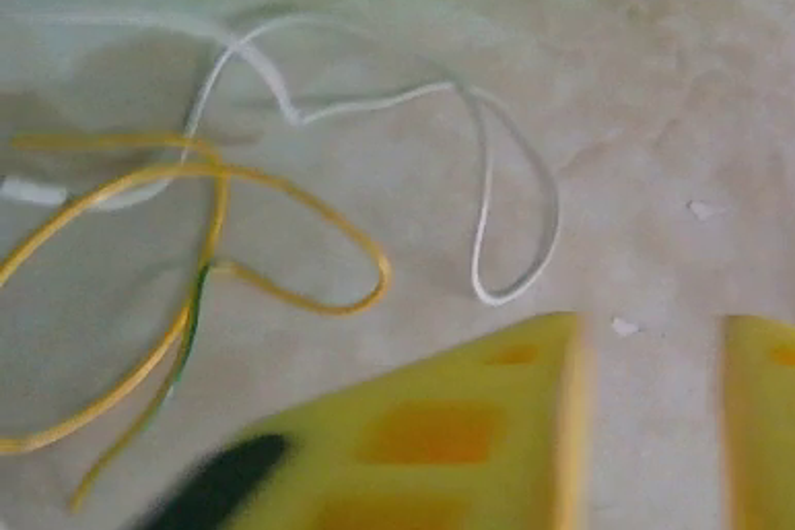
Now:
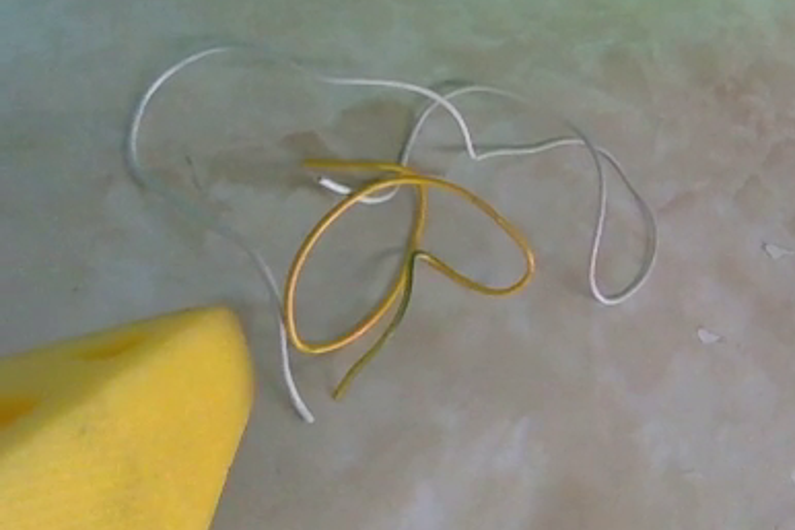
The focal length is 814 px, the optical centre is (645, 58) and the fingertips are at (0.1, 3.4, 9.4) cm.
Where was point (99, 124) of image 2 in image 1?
out of view
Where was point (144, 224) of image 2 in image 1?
out of view
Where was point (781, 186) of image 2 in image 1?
[706, 129]
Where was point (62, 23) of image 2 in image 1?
out of view
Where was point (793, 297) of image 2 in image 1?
[724, 264]
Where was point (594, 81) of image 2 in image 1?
[472, 4]
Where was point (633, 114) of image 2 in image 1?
[524, 46]
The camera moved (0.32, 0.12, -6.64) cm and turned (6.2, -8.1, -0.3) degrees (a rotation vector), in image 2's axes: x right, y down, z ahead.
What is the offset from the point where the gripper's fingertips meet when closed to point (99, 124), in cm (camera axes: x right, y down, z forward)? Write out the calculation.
In image 1: out of view, so can't triangulate
Depth by eye ≈ 19.2 cm
Right of the camera ≈ -13.1 cm
Down from the camera ≈ 1.6 cm
From the fingertips = (right, down, depth) - fingertips = (-13.1, 1.6, 19.2) - (0.1, 3.4, 9.4) = (-13.2, -1.8, 9.8) cm
Would the fingertips close on that exact spot? no
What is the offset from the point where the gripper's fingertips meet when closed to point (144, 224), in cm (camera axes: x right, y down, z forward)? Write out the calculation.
In image 1: out of view, so can't triangulate
Depth by eye ≈ 18.8 cm
Right of the camera = (x - centre x) × depth / focal length = (144 - 645) × 18.8 / 814 = -11.6 cm
Down from the camera = (y - centre y) × depth / focal length = (224 - 58) × 18.8 / 814 = 3.8 cm
From the fingertips = (right, down, depth) - fingertips = (-11.6, 3.8, 18.8) - (0.1, 3.4, 9.4) = (-11.7, 0.4, 9.4) cm
Would the fingertips close on that exact spot? no
